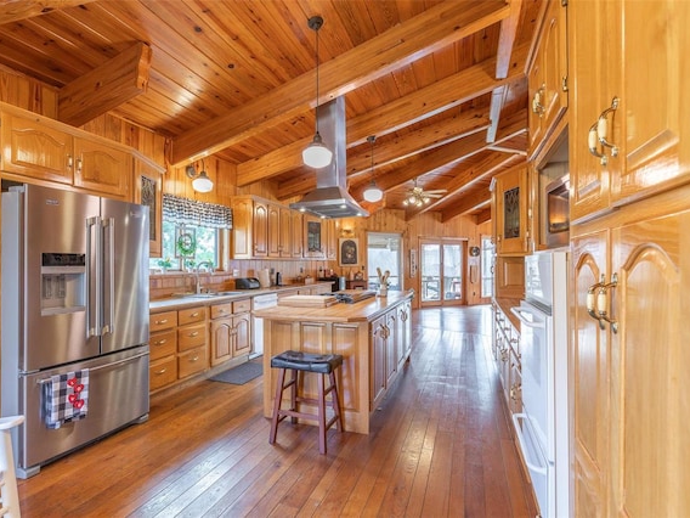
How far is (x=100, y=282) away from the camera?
2563mm

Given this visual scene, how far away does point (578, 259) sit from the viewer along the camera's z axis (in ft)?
3.98

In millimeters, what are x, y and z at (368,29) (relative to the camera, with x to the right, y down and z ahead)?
(182, -1780, 2950)

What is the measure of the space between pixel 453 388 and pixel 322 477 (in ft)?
6.55

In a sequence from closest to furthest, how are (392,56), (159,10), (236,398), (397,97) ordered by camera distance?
(159,10)
(392,56)
(236,398)
(397,97)

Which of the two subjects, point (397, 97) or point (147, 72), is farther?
point (397, 97)

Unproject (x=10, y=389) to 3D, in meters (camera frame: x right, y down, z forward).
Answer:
(-1.97, 0.77, 2.18)

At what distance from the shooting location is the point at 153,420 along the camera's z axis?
9.94ft

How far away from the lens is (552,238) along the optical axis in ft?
7.74

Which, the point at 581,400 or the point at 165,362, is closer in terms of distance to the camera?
the point at 581,400

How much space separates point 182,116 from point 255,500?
3.47 meters

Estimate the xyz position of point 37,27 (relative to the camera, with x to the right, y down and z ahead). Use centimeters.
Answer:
(-196, -147, 236)

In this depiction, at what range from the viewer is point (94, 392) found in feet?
8.34

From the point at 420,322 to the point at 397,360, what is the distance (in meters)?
3.93

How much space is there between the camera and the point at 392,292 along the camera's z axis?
14.6 ft

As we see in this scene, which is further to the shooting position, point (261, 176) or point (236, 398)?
point (261, 176)

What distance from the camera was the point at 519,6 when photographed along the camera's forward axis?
252 centimetres

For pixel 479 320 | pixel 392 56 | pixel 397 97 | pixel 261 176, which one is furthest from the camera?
pixel 479 320

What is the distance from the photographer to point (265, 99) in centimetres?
362

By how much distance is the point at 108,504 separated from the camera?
1977 millimetres

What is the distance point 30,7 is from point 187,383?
322cm

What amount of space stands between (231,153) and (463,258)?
7835 millimetres

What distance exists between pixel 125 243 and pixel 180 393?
5.51 ft
